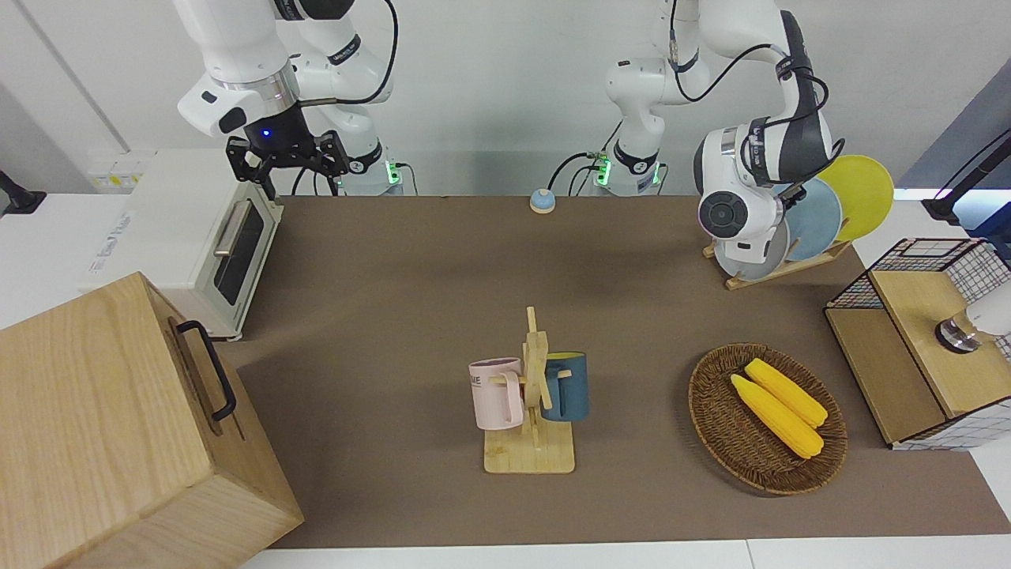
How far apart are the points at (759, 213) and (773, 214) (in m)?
0.081
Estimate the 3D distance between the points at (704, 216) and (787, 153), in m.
0.135
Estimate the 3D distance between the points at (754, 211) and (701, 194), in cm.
9.4
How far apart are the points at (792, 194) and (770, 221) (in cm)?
14.1
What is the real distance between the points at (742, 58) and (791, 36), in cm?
8.5
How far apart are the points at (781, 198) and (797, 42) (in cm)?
26.4
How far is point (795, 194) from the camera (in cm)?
88.4
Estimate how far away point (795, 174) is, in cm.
69.3
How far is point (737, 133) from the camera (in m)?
0.731
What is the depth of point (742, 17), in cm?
73.4
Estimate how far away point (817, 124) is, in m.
0.667
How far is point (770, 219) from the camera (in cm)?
78.4
